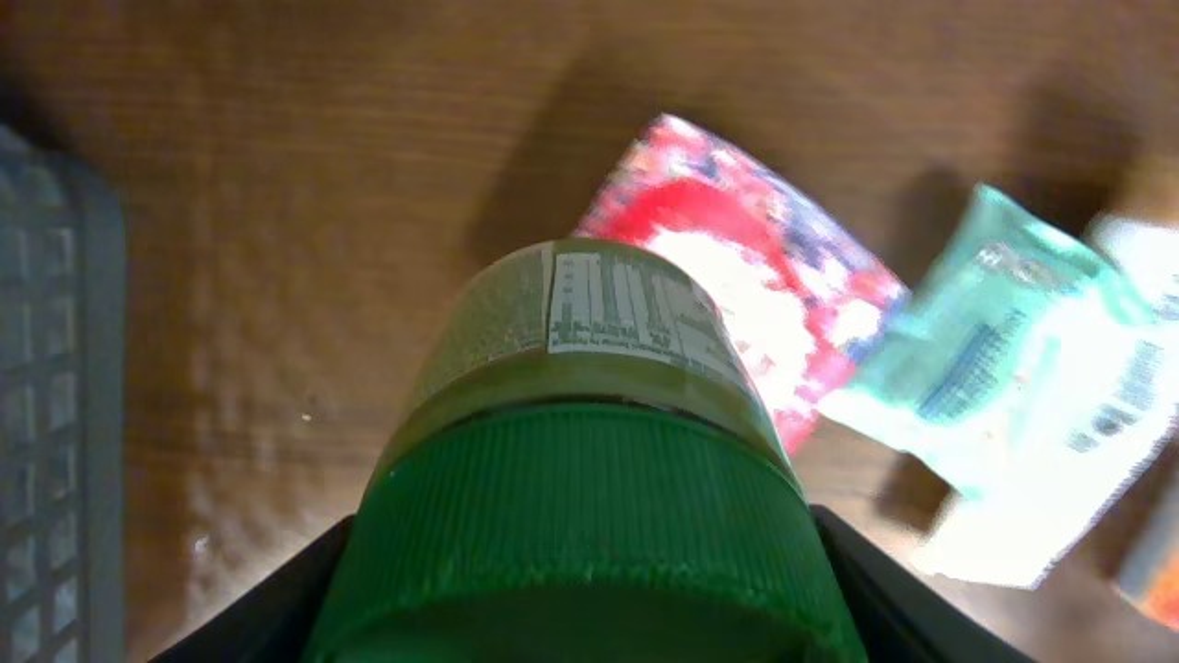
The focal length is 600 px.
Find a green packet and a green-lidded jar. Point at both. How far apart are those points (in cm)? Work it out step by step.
Green packet: pixel (992, 369), depth: about 25.2 cm
Green-lidded jar: pixel (583, 531), depth: about 5.7 cm
Difference in the image plane: about 17.1 cm
Depth difference = 25.2 - 5.7 = 19.5 cm
Distance = sqrt(difference in the image plane^2 + depth difference^2) = sqrt(17.1^2 + 19.5^2) = 25.9 cm
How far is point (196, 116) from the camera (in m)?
0.302
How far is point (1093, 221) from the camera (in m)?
0.283
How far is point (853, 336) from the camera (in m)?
0.246
